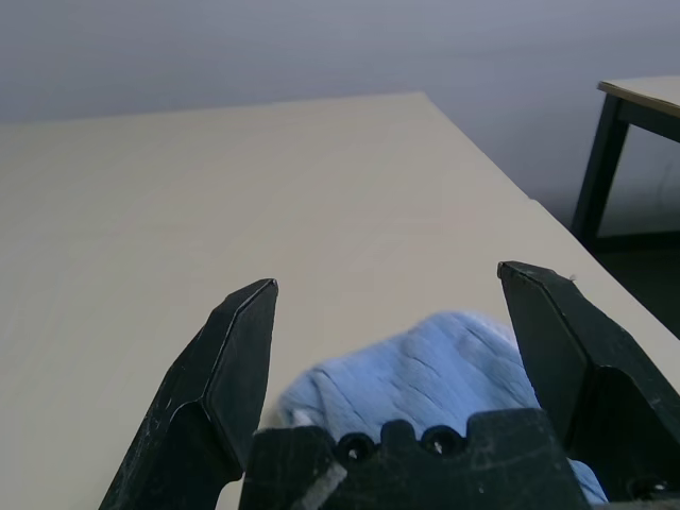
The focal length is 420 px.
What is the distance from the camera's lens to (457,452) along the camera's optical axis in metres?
0.063

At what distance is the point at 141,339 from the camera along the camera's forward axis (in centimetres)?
25.6

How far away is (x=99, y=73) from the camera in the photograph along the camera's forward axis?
30.88 inches

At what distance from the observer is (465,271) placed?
0.337m

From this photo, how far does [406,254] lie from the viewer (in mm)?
355

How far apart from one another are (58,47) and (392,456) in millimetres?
952

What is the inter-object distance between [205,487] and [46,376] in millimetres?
206

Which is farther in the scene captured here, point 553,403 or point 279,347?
point 279,347

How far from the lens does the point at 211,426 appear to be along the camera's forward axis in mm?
78

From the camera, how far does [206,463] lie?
0.255 feet

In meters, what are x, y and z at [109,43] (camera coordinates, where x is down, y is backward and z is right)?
(-0.392, -0.764, -0.415)

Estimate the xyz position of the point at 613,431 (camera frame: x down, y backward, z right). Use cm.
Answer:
(3.3, -7.6, 5.1)

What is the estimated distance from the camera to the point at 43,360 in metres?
0.239

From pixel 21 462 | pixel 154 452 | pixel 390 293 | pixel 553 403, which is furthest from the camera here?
pixel 390 293

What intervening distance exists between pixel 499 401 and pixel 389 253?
19.0 cm

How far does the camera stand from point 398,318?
0.286 m

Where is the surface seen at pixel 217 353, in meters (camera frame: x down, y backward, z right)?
(0.020, -0.085, -0.024)

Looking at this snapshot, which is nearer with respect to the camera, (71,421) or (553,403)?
(553,403)

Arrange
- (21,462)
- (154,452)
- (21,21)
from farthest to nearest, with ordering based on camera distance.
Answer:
(21,21) > (21,462) > (154,452)

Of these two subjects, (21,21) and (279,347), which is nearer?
(279,347)

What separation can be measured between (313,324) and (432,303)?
0.089 m

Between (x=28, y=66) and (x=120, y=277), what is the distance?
2.310ft

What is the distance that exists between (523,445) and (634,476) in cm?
2.6
